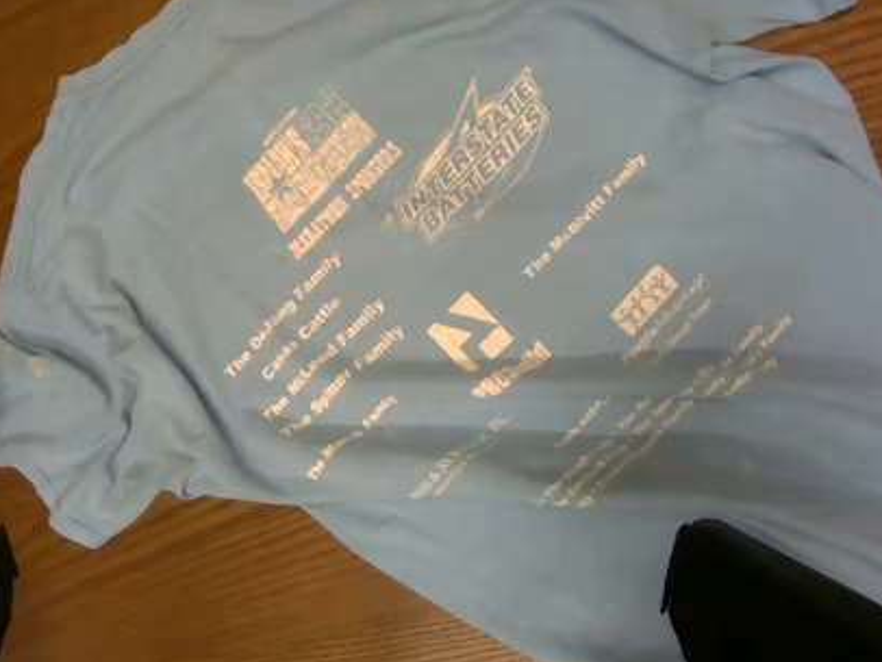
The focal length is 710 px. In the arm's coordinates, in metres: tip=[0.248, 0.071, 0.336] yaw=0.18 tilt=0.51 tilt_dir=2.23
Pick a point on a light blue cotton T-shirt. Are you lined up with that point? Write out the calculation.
Light blue cotton T-shirt: at (479, 278)
Spot straight below the gripper: (484, 363)
Error right in the image ≈ -0.003 m
Error up in the image ≈ 0.051 m
Image right, in the arm's axes = (cos(yaw), sin(yaw)) = (cos(0.18), sin(0.18)) = (0.984, 0.179)
Image up, in the arm's axes = (-sin(yaw), cos(yaw)) = (-0.179, 0.984)
Move = error right × image right + error up × image up = -0.003 × (0.984, 0.179) + 0.051 × (-0.179, 0.984) = (-0.012, 0.050) m
Target = tip + move = (0.248, 0.071) + (-0.012, 0.050) = (0.236, 0.121) m
Distance to move = √((-0.012)² + 0.050²) = 0.051 m
Lined up (within 0.02 m)? 0.051 ≥ 0.02, so no
